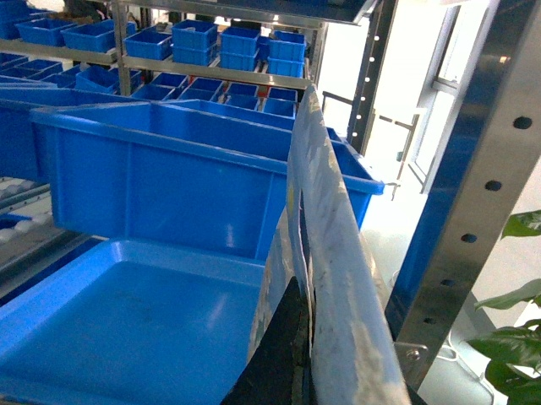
Measured from the camera, the closer of point (137, 186) and point (481, 248) is point (481, 248).
Of point (363, 128) and point (68, 135), the one with the larger depth is point (363, 128).
Along the camera's viewing axis, point (169, 304) is 0.407 m out.
The distance between the lens and point (432, 224) is 0.283 m.
